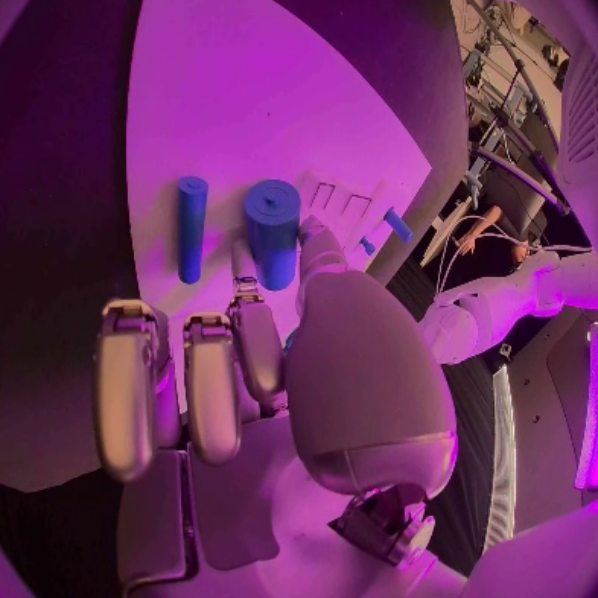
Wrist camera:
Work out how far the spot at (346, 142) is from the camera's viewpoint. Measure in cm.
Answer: 13.4 centimetres
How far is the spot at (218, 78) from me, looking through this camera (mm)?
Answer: 62 millimetres
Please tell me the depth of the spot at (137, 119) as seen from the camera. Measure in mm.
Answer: 52 millimetres
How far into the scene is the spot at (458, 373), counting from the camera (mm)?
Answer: 1674 millimetres
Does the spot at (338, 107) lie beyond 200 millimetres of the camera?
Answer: no
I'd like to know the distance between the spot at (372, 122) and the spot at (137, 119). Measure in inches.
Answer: 6.2 inches
